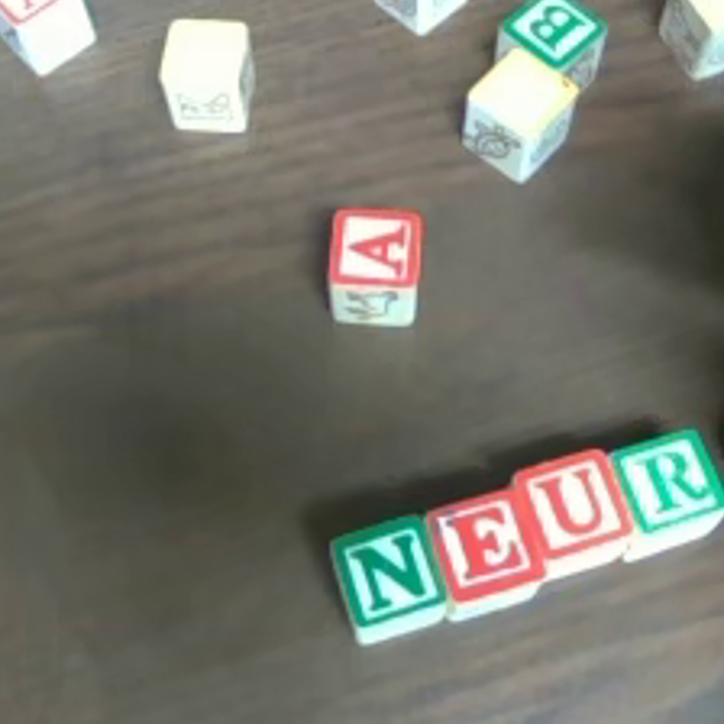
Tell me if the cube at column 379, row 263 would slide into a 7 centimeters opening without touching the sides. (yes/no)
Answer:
Yes.
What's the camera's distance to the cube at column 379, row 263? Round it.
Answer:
36 centimeters.
